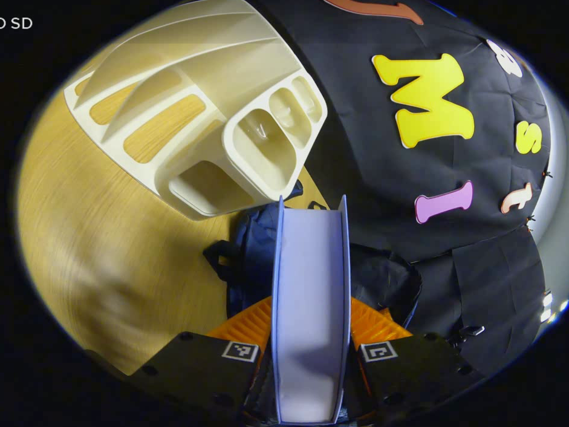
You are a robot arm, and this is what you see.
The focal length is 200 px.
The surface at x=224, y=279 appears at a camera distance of 24.4 centimetres.
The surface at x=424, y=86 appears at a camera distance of 28.8 centimetres.
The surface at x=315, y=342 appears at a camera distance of 8.3 centimetres.
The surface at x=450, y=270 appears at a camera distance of 63.6 centimetres.
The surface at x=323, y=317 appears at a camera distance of 9.0 centimetres.
